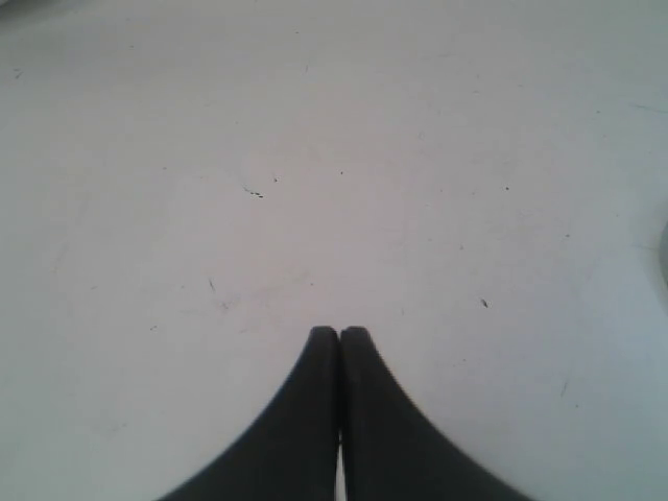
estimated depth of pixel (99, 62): 42 centimeters
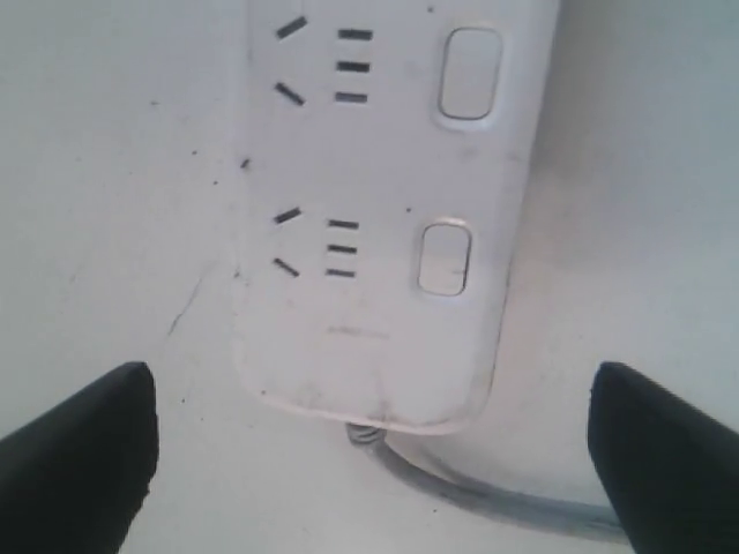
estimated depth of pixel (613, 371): 11 centimeters
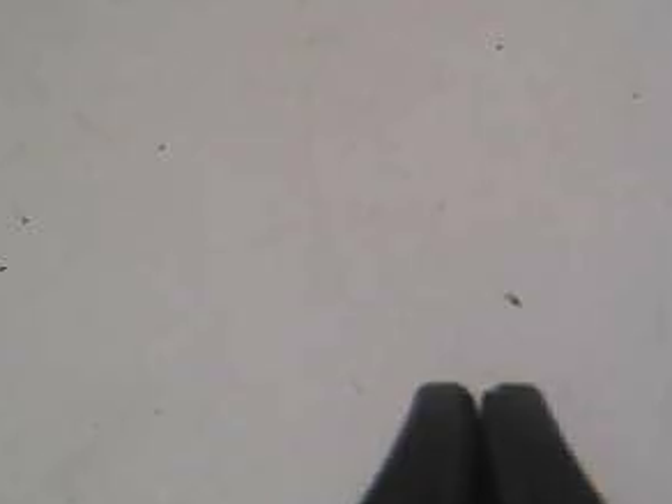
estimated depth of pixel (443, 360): 24 centimeters
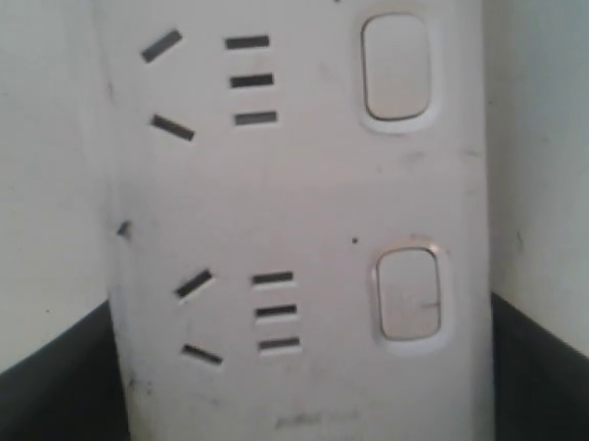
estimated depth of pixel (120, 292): 8 centimeters
